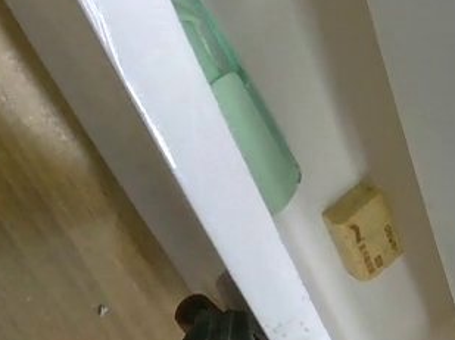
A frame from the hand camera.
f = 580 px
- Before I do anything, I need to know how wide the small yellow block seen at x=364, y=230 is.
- 2.7 cm
